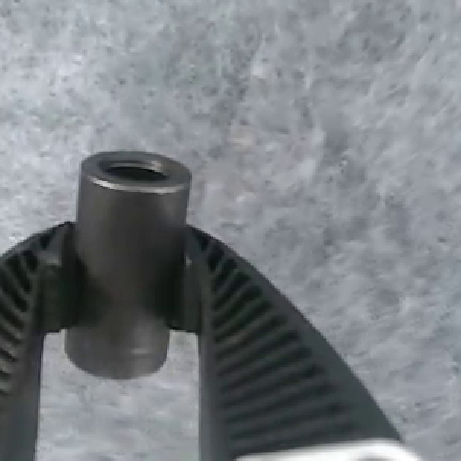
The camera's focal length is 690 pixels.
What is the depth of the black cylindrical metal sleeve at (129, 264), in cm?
12.4
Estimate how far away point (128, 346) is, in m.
0.12
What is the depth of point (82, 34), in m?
0.15
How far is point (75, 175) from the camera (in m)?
0.15
